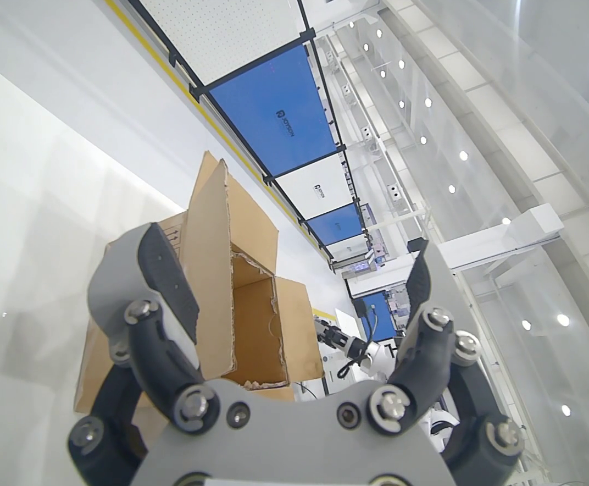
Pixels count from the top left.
farther object (point (x=566, y=88) | point (x=134, y=99)) = point (x=566, y=88)
point (x=498, y=12) observed depth = 4.3m
point (x=498, y=12) to point (x=264, y=335) straight line = 7.0m
nearer of point (x=185, y=140) and point (x=246, y=159) = point (x=185, y=140)
point (x=120, y=3) ↔ point (x=246, y=159) distance = 1.7m
camera-to-point (x=264, y=335) distance = 0.6m
